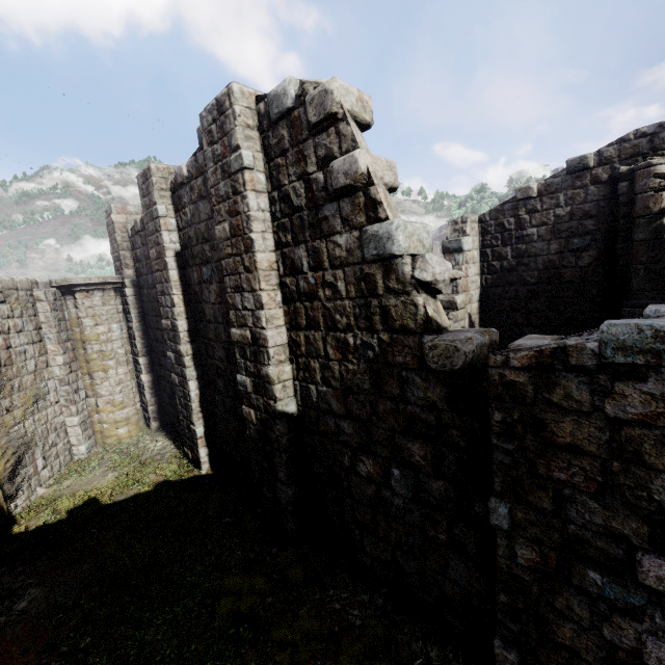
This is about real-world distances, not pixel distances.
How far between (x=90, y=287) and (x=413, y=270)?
12152 millimetres

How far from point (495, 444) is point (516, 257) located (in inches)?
407

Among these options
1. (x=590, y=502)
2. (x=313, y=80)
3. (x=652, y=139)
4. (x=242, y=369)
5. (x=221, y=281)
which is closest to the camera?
(x=590, y=502)

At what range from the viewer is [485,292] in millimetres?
12547

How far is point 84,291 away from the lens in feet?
38.3

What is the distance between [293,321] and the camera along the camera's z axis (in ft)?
19.2

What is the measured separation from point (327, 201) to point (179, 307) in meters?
5.85

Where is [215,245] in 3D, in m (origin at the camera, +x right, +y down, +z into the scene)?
(-2.61, -1.94, 7.43)

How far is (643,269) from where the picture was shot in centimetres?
891

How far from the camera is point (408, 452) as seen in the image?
4523 mm

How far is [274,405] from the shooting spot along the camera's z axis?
5.99 m

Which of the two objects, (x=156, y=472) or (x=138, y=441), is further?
(x=138, y=441)

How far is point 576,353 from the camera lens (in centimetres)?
265

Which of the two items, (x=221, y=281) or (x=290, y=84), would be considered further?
(x=221, y=281)

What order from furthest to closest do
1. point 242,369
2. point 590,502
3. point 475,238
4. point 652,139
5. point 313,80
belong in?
point 475,238 > point 652,139 > point 242,369 > point 313,80 > point 590,502

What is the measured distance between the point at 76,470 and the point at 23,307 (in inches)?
214

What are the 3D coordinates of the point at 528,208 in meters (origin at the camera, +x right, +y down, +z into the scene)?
(6.54, -4.15, 11.10)

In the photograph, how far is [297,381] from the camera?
6.09 meters

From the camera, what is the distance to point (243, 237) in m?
5.81

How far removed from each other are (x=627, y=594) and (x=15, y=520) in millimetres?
12567

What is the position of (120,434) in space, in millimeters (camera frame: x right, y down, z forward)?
(-8018, 3862, 12547)

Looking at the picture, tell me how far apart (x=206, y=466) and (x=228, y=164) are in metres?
7.94

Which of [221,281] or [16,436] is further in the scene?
[16,436]
